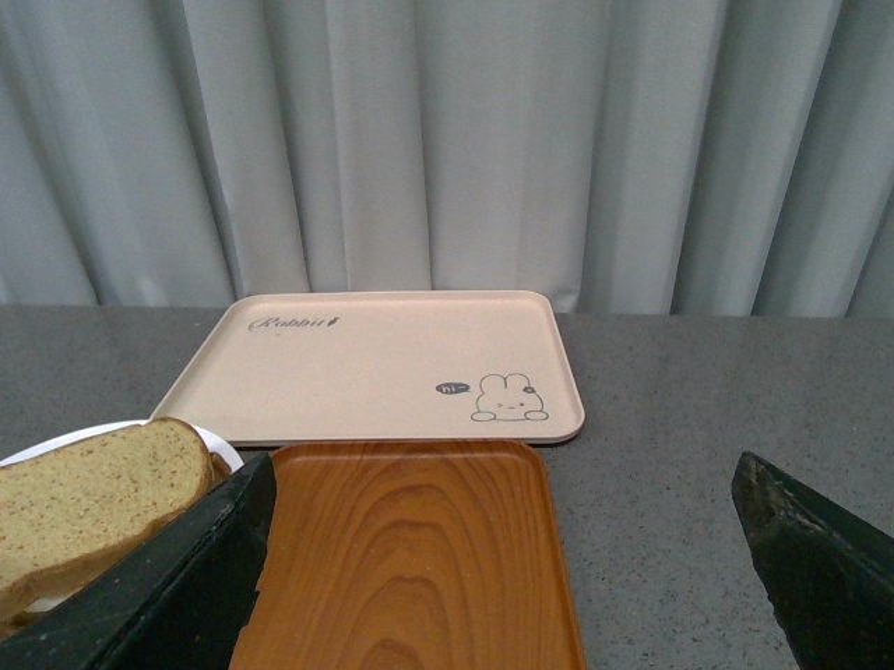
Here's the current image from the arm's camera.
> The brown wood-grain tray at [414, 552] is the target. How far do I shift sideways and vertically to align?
left by 3.1 cm, down by 23.6 cm
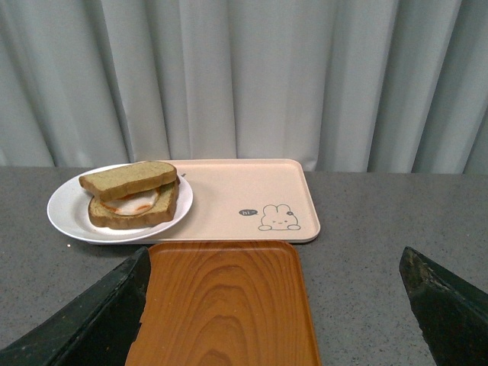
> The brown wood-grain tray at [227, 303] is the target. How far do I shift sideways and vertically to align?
left by 2.9 cm, down by 23.6 cm
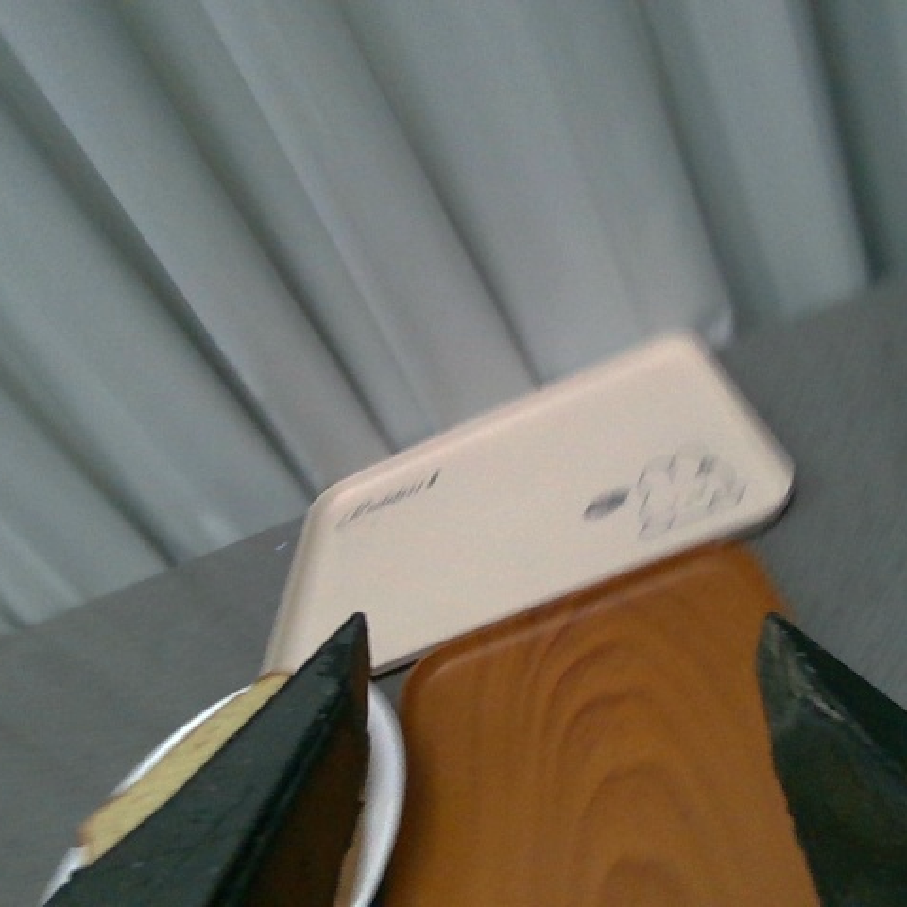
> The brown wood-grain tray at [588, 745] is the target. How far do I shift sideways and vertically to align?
right by 4.2 cm, down by 23.9 cm
